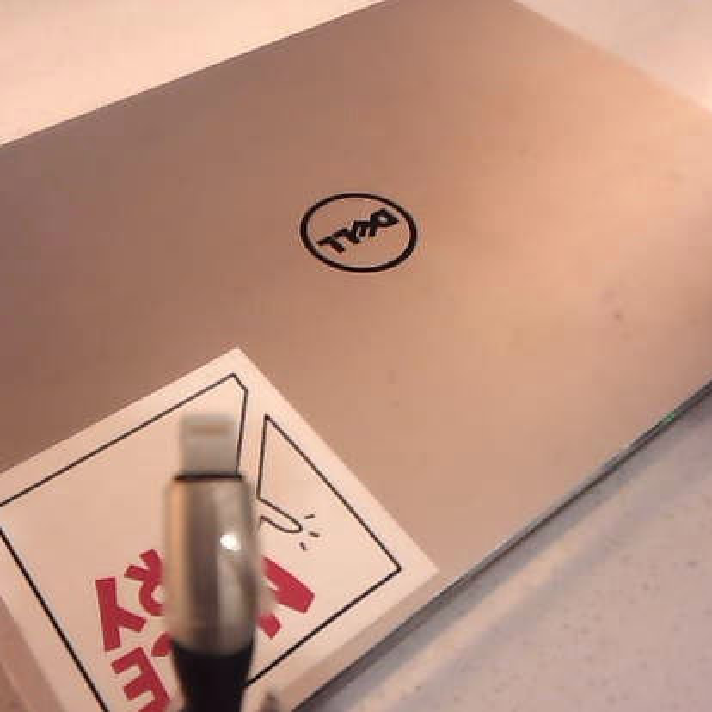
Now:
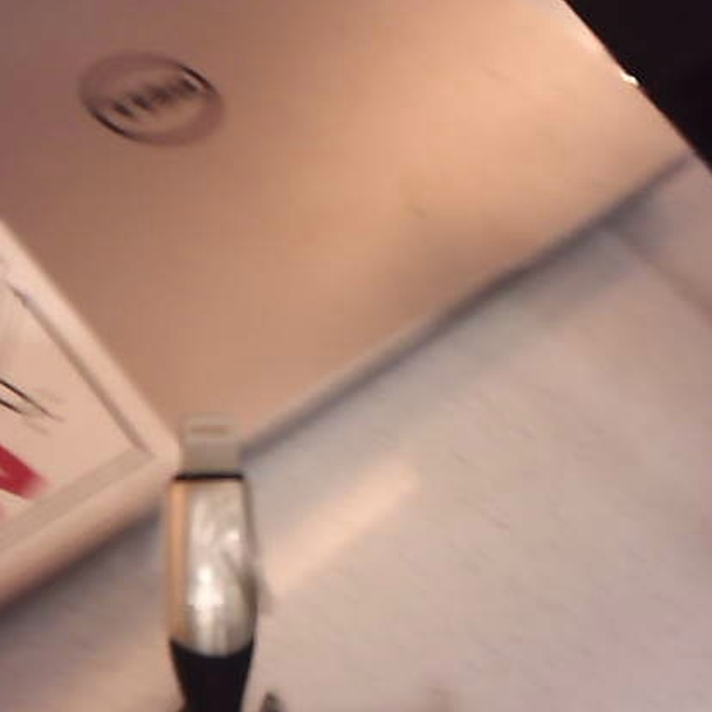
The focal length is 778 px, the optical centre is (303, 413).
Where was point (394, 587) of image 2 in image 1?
[642, 694]
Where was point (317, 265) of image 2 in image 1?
[530, 377]
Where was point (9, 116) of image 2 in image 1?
[242, 260]
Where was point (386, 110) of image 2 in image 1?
[575, 222]
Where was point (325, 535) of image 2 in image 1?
[566, 641]
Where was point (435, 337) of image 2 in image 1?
[647, 437]
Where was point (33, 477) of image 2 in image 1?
[306, 592]
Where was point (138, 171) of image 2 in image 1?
[356, 300]
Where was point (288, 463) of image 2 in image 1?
[519, 569]
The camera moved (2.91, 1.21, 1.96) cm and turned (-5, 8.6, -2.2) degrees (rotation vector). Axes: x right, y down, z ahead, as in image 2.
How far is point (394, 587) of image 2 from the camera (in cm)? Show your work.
In image 1: (642, 694)
Lens distortion: small
With the camera's turn undone = (642, 694) rotated by (5, -8.6, 2.2) degrees = (495, 617)
Parallax in x = 495 - 394 = 101 px
Pixels from centre = 495 - 303 = 192 px
Depth = (focal length · move right - pixels from centre · move ahead) / parallax = (778 · 2.91 - 192 · 1.96) / 101 = (2263.98 - 376.32) / 101 = 1887.66 / 101 = 18.7 cm
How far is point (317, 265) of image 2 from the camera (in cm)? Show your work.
In image 1: (530, 377)
Lens distortion: small
With the camera's turn undone = (530, 377) rotated by (5, -8.6, 2.2) degrees = (411, 317)
Parallax in x = 411 - 317 = 94 px
Pixels from centre = 411 - 303 = 108 px
Depth = (focal length · move right - pixels from centre · move ahead) / parallax = (778 · 2.91 - 108 · 1.96) / 94 = (2263.98 - 211.68) / 94 = 2052.3 / 94 = 21.8 cm
